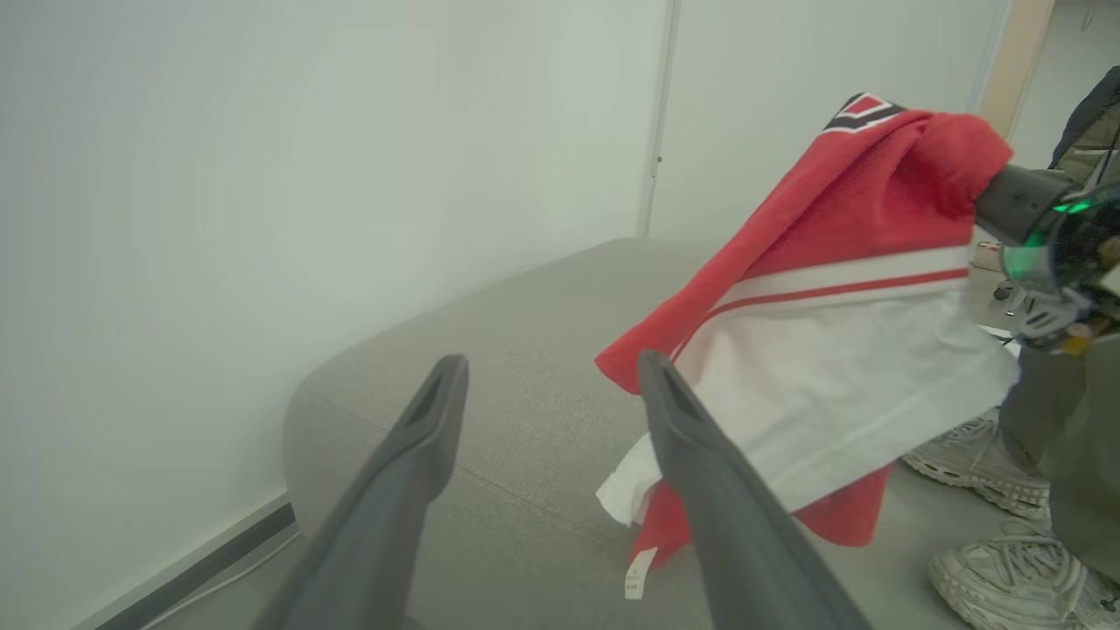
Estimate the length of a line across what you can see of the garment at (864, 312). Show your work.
Actual span ≈ 12.4 cm
Edge pixels: (755, 212), (976, 414)
Apparent span = √((976 - 755)² + (414 - 212)²) = 299 px
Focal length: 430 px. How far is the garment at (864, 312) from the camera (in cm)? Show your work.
Depth = focal length · actual span / apparent span = 430 · 12.4 / 299 = 17.8 cm
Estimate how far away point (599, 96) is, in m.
1.229
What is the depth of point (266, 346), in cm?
61.8
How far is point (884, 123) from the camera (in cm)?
16.7
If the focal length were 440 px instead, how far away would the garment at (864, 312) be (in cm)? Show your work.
Depth = focal length · actual span / apparent span = 440 · 12.4 / 299 = 18.2 cm
